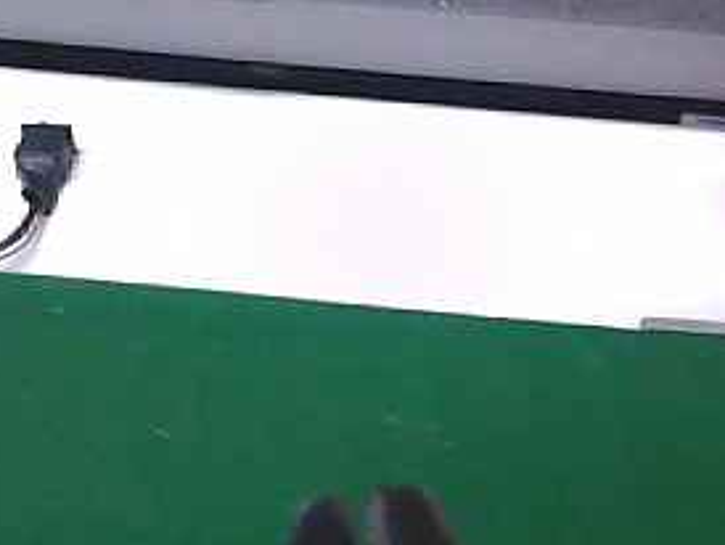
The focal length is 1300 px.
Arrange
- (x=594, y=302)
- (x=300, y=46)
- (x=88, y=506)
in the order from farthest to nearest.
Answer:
(x=300, y=46)
(x=594, y=302)
(x=88, y=506)

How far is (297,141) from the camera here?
0.539 metres

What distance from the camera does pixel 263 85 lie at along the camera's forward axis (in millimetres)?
564

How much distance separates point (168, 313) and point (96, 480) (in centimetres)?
5.8

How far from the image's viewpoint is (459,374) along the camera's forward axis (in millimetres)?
367

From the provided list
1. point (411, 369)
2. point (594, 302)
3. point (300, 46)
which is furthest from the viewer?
point (300, 46)

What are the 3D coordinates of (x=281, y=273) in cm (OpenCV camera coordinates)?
(-3.0, 0.0, 48.7)

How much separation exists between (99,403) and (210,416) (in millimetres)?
31

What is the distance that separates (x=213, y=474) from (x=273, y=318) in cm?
5.4

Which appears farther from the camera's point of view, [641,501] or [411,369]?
[411,369]

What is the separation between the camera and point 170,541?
332 mm

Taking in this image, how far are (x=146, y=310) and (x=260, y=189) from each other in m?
0.146

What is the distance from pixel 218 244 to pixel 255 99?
88mm

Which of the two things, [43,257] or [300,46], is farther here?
[300,46]

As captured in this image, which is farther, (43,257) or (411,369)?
(43,257)

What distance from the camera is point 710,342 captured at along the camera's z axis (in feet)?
1.224

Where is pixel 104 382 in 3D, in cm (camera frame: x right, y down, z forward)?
(-7.2, 3.1, 36.5)

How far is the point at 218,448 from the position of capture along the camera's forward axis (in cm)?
35.1

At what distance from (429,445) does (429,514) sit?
243mm

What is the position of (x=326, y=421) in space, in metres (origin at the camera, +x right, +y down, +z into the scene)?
(-0.010, 0.041, 0.356)

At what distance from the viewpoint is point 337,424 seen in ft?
1.166

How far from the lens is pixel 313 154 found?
533 mm

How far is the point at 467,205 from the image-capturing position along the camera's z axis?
20.22 inches
